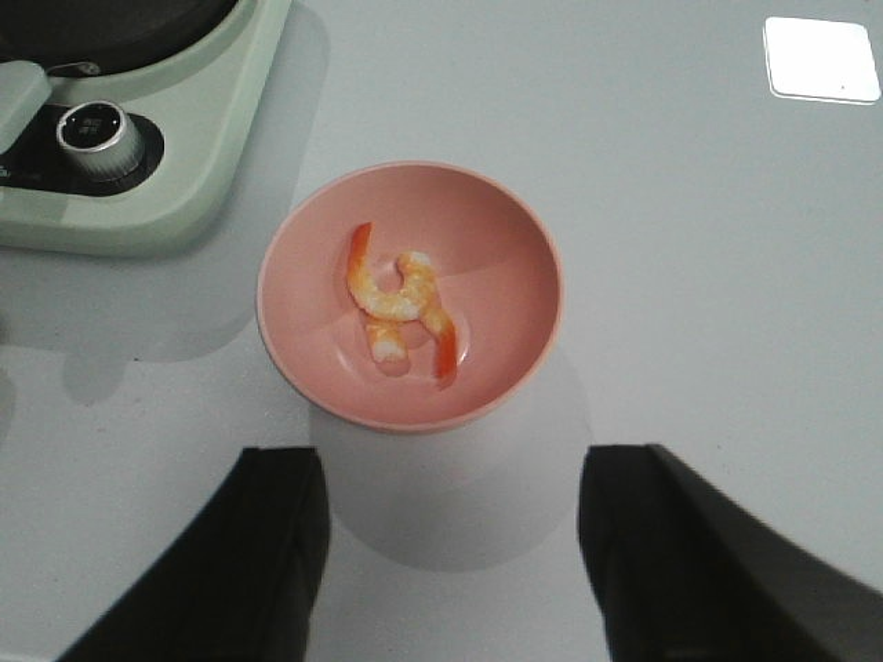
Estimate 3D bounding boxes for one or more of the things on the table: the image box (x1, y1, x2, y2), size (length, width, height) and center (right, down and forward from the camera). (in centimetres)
- pink bowl: [257, 161, 562, 432]; [13.0, 11.8, 5.9]; [-1.4, -1.3, 32.8] cm

